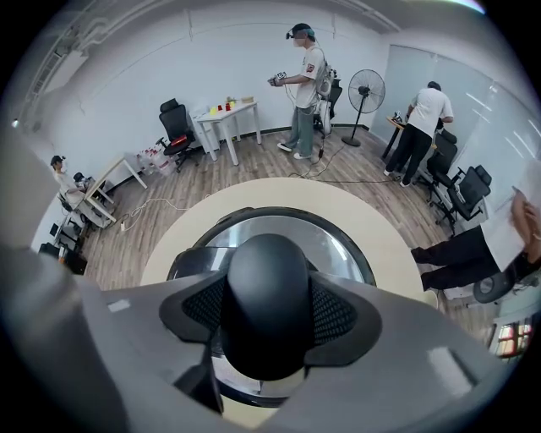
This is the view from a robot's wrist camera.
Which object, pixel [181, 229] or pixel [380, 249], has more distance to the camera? Pixel [181, 229].
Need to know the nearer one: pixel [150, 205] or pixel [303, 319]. Pixel [303, 319].
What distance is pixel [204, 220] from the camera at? Around 477 millimeters.
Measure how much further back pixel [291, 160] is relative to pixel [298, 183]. Around 1339 millimeters.
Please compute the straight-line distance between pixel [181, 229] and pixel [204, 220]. Around 109 millimeters.
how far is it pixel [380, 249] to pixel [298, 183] Around 414 millimeters.
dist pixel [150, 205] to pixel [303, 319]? Around 2523 millimeters.
